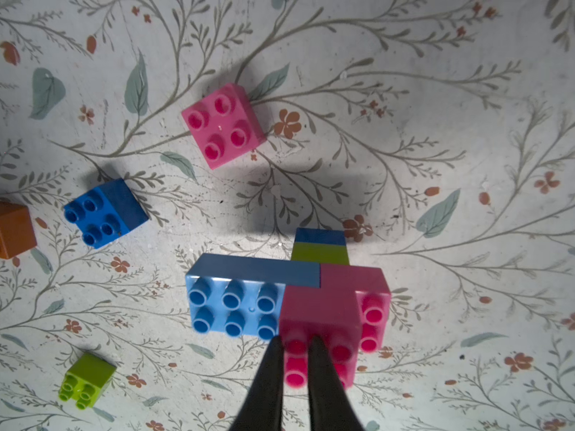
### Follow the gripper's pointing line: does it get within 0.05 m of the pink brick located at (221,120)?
no

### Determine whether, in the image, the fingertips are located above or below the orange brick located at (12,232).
below

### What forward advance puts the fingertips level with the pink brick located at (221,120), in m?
approximately 0.069 m

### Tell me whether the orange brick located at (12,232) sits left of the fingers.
yes

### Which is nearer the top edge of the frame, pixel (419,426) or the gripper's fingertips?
the gripper's fingertips

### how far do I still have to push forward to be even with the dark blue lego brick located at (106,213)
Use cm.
approximately 7.0 cm

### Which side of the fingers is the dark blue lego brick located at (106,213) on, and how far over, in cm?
12.1 cm to the left

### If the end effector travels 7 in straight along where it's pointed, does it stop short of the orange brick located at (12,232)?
no

